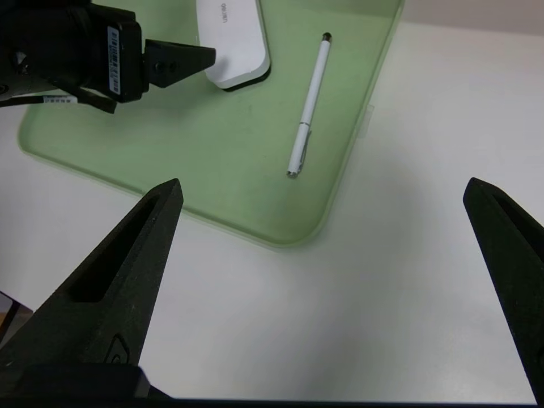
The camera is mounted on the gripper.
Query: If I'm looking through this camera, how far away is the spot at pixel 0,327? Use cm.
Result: 53.1 centimetres
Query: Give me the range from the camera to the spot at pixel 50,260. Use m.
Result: 0.383 metres
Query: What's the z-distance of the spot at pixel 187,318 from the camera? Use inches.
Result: 12.3 inches
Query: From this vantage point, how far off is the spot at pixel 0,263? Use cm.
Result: 40.6 centimetres
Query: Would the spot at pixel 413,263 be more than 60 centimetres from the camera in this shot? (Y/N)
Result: N
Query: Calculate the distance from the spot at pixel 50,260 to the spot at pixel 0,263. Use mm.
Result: 70 millimetres
